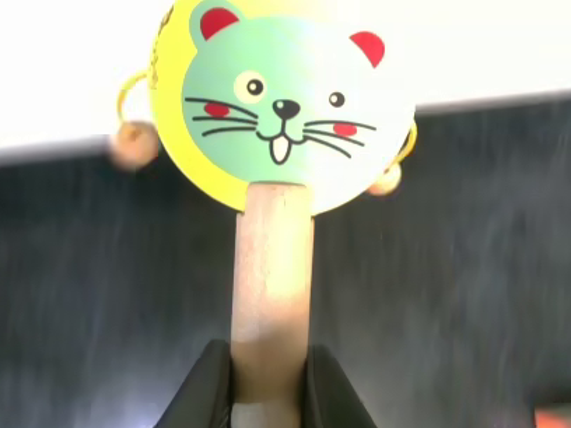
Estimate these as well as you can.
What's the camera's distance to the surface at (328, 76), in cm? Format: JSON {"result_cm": 8.3}
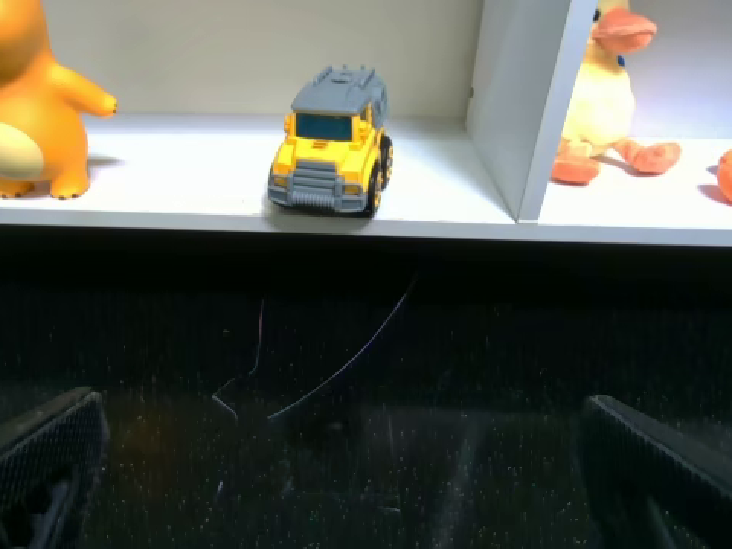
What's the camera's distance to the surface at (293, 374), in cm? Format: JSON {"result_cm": 32.2}
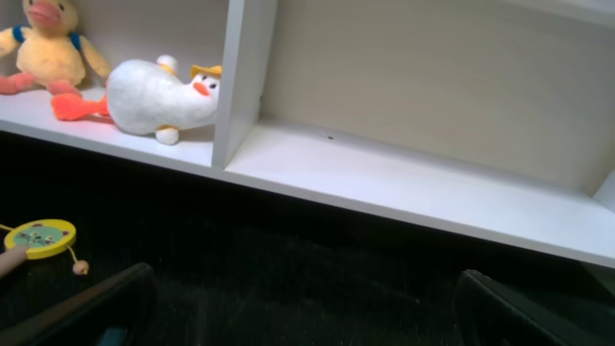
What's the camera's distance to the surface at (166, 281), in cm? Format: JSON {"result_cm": 28.8}
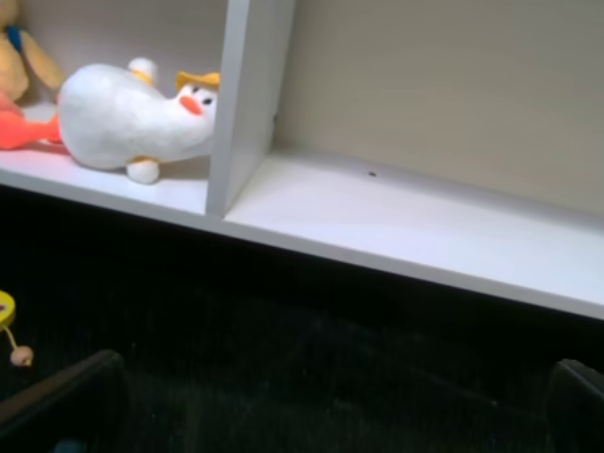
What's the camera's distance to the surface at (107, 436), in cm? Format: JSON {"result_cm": 9.3}
